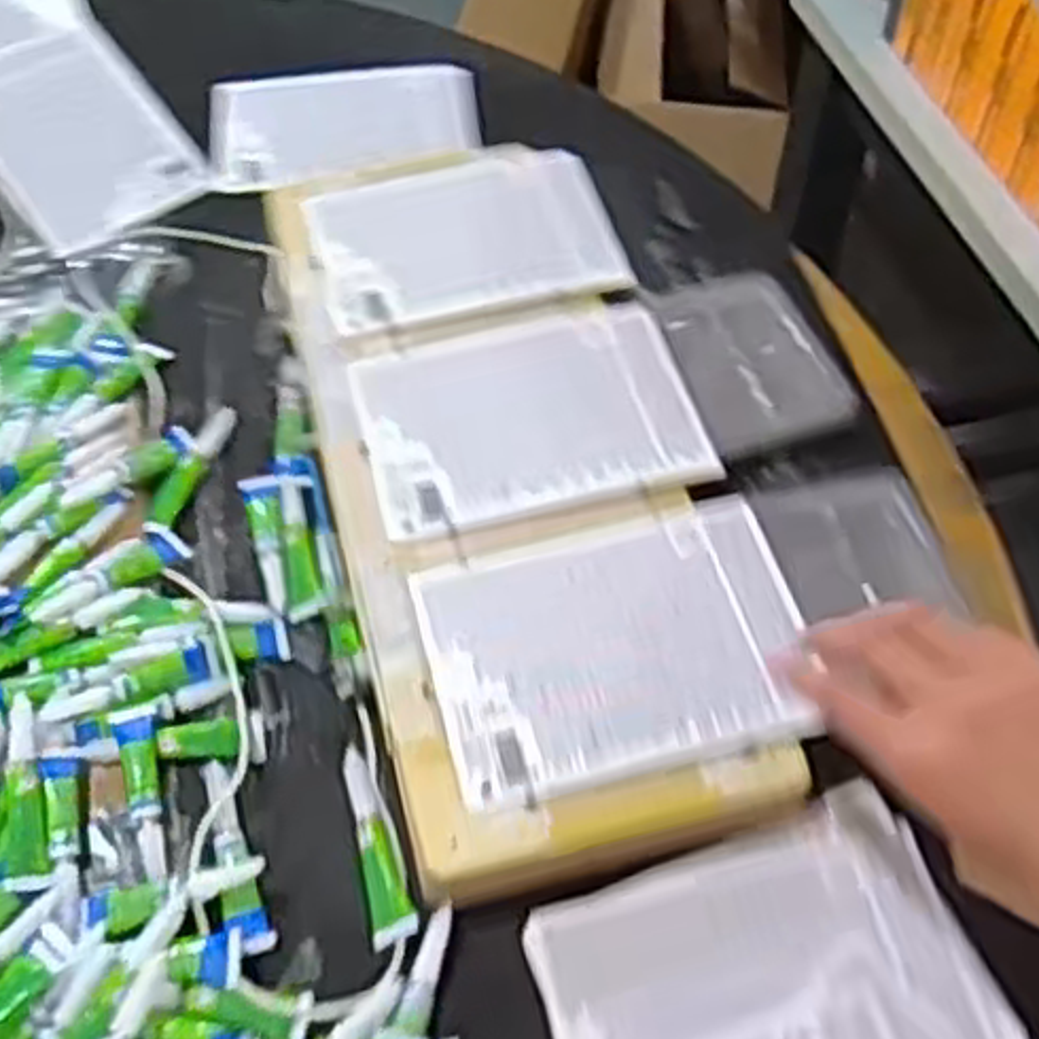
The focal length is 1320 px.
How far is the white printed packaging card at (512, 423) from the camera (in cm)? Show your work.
Edges: (366, 457), (687, 389)
Actual size ≈ 16.9 cm
Apparent size = √((687 − 366)² + (457 − 389)²) = 328 px
Depth = focal length × actual size / apparent size = 1320 × 16.9 / 328 = 68.0 cm
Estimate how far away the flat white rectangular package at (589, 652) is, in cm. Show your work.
Edges: (435, 705), (800, 612)
Actual size ≈ 16.9 cm
Apparent size = √((800 − 435)² + (705 − 612)²) = 377 px
Depth = focal length × actual size / apparent size = 1320 × 16.9 / 377 = 59.2 cm
